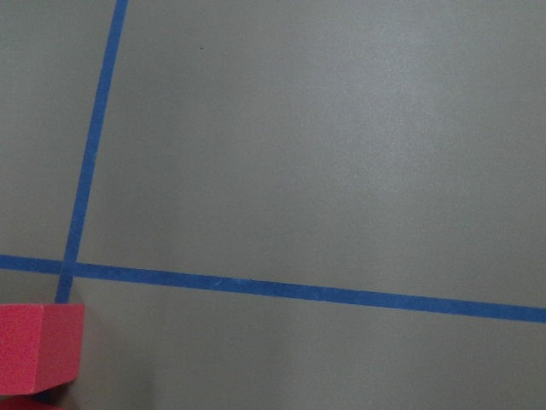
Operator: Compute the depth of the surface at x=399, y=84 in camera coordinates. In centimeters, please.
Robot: Roughly 31.3 centimeters.
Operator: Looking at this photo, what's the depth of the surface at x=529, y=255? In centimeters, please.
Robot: That's 28.2 centimeters.
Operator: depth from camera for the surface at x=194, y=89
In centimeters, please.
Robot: Around 31.5 centimeters.
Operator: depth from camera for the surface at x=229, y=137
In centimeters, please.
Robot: The surface at x=229, y=137 sits about 30.6 centimeters away.
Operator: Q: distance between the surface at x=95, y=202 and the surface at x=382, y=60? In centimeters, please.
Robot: That's roughly 25.1 centimeters.
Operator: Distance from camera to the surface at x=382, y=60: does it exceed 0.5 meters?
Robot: nope
